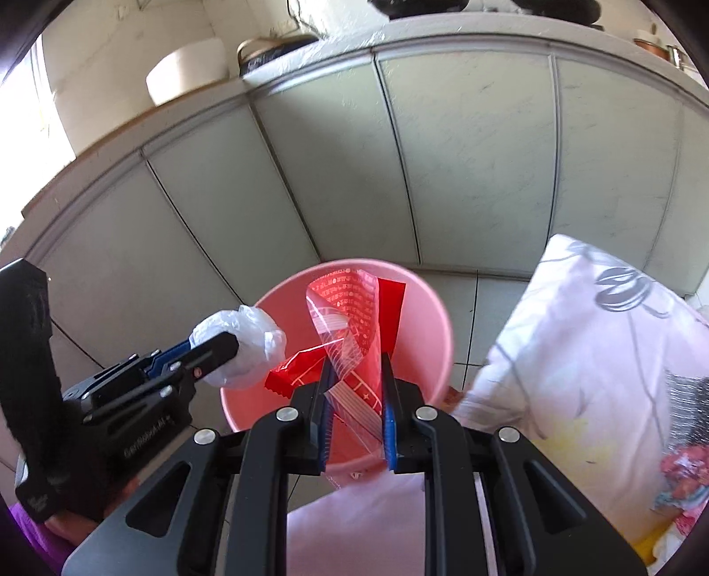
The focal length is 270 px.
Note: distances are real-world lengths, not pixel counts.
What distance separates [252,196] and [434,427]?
0.77 m

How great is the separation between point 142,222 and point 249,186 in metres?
0.33

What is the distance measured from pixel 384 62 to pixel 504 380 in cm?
63.8

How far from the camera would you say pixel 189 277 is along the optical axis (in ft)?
1.80

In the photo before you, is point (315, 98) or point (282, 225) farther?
point (282, 225)

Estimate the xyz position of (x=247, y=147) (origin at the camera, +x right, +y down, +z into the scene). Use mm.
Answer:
(-303, -408, 641)

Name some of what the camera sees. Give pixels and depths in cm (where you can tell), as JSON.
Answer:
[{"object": "red printed wrapper", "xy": [354, 328], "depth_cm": 12.3}, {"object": "pale patterned cloth", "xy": [597, 363]}]

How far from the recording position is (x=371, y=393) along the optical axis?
9.9cm

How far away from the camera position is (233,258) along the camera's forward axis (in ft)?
2.19

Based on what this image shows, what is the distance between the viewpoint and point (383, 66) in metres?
0.45

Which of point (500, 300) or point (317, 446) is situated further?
point (500, 300)

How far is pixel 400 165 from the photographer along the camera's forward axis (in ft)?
2.12

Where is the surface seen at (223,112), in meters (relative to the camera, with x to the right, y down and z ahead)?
(-0.346, -0.475, 0.538)

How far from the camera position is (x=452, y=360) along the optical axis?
0.639ft

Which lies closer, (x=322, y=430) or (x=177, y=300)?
(x=322, y=430)

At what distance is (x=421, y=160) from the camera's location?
0.61 m

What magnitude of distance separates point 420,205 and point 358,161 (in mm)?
208

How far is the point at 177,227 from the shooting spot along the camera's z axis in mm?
504
